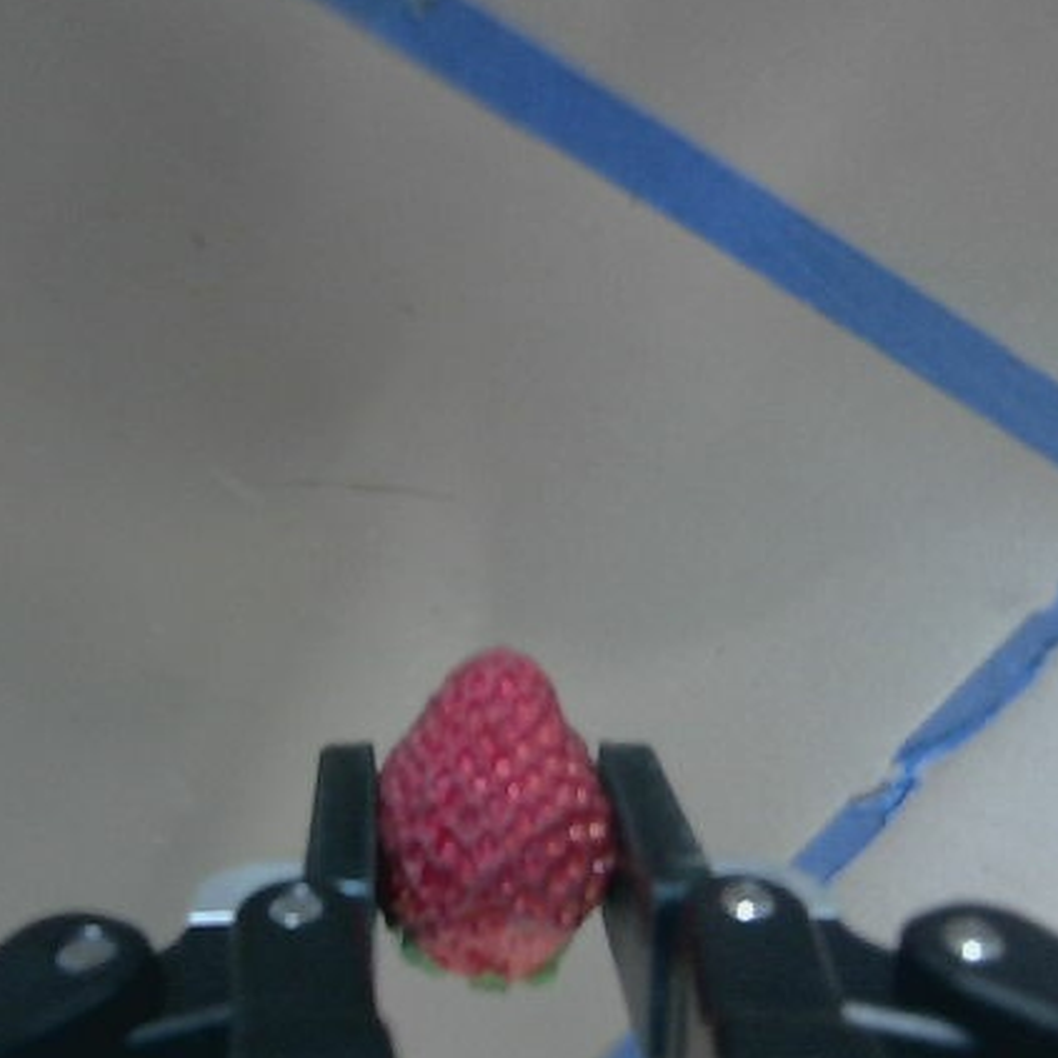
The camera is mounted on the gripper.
Query: What's your best estimate of how long the strawberry is?
[a] 3.9cm [b] 2.5cm [c] 6.1cm [d] 1.6cm
Result: [a] 3.9cm
Query: To pick up the strawberry, how wide is it across?
Result: 2.8cm
Query: Estimate depth: the strawberry.
[a] 22.6cm [b] 13.6cm
Result: [b] 13.6cm
